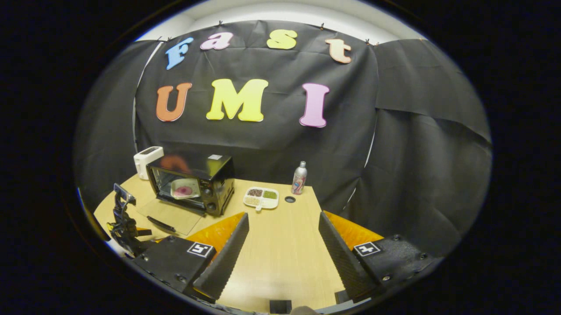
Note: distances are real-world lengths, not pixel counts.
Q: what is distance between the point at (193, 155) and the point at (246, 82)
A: Approx. 52.2cm
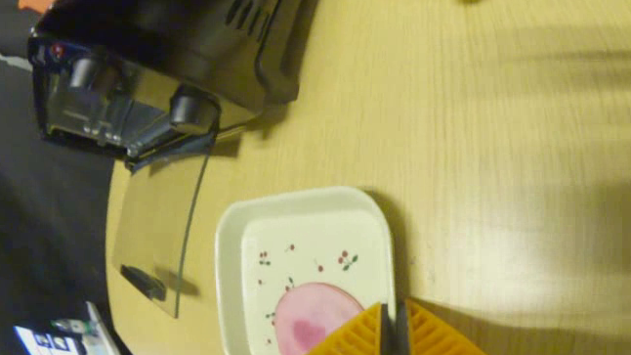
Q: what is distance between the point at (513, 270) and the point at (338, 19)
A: Approx. 23.8cm
